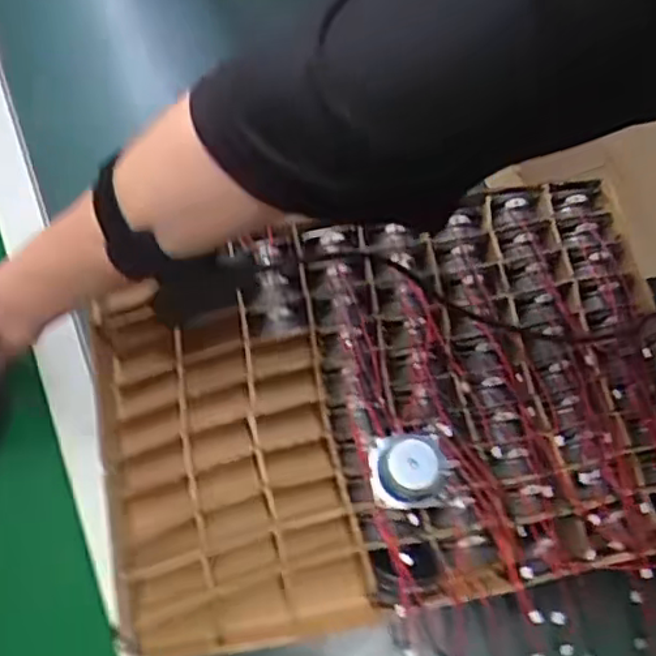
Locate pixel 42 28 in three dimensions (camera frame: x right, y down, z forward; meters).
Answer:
(-0.314, -0.329, 0.800)

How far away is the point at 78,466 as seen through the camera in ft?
1.935

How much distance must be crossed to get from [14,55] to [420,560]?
69.0 centimetres

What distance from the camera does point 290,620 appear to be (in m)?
0.553

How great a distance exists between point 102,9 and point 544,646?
754 millimetres

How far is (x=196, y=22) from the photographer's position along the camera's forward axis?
0.830 m

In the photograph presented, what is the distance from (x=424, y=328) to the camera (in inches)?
23.15

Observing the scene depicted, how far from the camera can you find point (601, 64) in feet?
1.200

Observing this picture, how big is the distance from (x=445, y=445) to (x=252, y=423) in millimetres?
150

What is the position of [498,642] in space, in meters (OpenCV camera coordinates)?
(0.128, 0.235, 0.545)

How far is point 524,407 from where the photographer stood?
0.566m

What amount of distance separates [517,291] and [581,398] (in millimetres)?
101

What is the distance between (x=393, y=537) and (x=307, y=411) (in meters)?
0.115

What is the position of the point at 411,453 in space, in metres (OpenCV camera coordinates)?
(0.060, 0.090, 0.523)

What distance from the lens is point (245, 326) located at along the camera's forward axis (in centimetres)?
57.4

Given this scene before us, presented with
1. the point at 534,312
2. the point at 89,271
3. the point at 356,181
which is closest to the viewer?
the point at 356,181

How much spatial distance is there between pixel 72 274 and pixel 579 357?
0.385 meters

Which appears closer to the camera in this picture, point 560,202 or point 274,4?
point 560,202

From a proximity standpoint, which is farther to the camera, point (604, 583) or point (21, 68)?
point (21, 68)

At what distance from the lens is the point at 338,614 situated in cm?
55.9

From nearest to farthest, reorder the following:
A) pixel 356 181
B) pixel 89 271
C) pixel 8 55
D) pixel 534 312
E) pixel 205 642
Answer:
pixel 356 181, pixel 89 271, pixel 205 642, pixel 534 312, pixel 8 55

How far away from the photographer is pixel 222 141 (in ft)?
1.228
